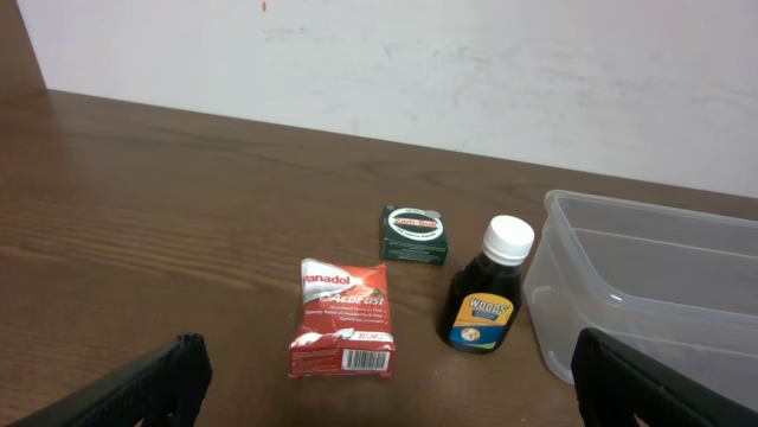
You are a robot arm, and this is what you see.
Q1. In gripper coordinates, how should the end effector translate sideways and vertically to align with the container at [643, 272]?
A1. right by 0.249 m, then down by 0.137 m

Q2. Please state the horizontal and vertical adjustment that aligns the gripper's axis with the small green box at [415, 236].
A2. right by 0.031 m, then down by 0.110 m

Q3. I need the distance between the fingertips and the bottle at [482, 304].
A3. about 0.186 m

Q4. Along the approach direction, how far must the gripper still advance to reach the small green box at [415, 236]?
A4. about 0.252 m

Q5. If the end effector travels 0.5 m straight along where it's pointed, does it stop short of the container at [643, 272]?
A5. no

